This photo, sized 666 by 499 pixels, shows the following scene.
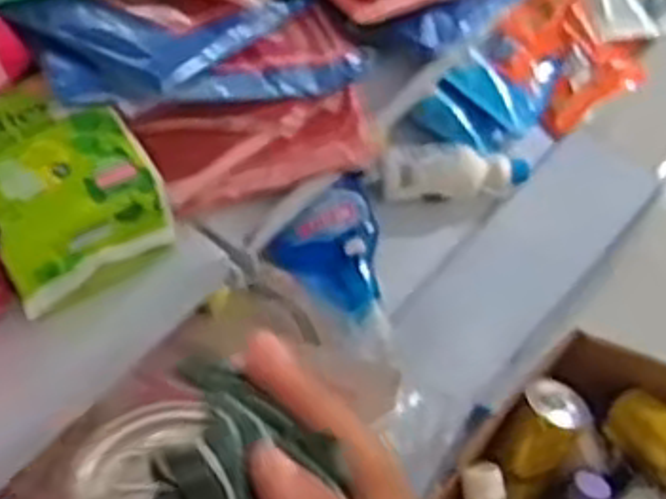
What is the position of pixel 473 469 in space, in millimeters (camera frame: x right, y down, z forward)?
(108, 169, 868)

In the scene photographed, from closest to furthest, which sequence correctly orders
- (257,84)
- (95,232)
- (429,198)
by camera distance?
1. (95,232)
2. (257,84)
3. (429,198)

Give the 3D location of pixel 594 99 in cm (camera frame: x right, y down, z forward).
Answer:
(28.2, -16.1, 125.6)

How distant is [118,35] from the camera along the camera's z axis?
0.642 m

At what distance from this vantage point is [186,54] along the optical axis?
65.1 centimetres

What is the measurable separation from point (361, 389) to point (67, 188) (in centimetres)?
50.0

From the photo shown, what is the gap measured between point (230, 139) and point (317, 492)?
44.5cm

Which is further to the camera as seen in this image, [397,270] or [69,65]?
[397,270]

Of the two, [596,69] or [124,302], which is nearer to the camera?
[124,302]

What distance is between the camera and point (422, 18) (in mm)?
748

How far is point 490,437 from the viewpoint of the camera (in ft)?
2.896

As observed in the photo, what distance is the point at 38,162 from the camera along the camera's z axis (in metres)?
0.606

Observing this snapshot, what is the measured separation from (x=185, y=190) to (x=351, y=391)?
410mm

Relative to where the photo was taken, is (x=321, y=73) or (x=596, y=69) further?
(x=596, y=69)

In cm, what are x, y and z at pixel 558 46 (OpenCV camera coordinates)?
(25.0, -22.4, 129.3)

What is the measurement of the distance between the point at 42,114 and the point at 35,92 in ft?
0.047

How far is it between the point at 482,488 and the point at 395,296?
35.1 centimetres

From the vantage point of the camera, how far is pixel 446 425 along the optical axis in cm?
100.8

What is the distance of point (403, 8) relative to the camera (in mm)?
706

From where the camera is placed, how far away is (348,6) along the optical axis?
70.5 centimetres

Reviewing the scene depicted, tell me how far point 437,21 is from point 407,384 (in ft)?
1.229

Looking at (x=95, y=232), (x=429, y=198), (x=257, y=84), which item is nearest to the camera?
(x=95, y=232)

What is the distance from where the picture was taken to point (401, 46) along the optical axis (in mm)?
738
